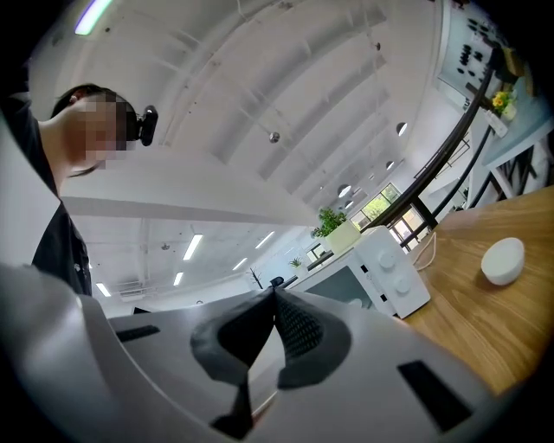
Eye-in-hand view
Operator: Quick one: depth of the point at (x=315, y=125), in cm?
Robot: 281.3 cm
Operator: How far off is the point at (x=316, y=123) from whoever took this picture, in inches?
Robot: 109.5 in
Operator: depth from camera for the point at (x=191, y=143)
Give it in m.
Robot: 1.817 m
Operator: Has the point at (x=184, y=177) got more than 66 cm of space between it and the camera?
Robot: Yep
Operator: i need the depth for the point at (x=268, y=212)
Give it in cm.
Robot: 258.2 cm
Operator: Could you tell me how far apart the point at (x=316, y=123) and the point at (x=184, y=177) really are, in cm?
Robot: 327.6 cm
